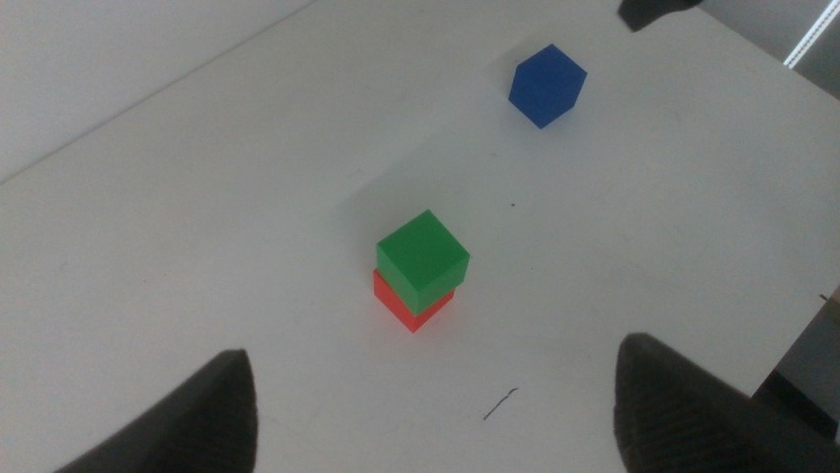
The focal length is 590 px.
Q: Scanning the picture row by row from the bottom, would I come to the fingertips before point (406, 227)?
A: yes
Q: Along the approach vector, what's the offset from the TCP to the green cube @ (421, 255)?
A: 11 inches
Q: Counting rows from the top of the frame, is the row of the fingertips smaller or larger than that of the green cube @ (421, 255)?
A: larger
